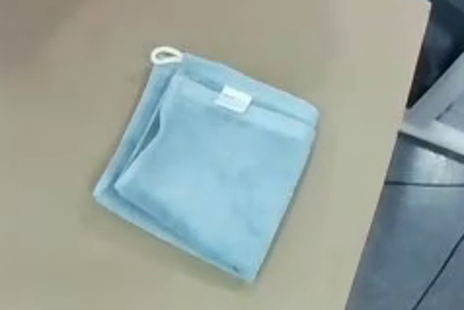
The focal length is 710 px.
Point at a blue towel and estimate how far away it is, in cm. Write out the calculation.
Location: (207, 176)
Edges: (126, 126), (291, 197)
Size in the image = √((291 − 126)² + (197 − 126)²) = 180 px
Physical size ≈ 17.9 cm
Distance from the camera = focal length × physical size / size in the image = 710 × 17.9 / 180 = 70.6 cm
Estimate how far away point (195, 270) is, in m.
0.690
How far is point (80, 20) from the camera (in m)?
0.741
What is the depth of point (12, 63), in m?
0.725
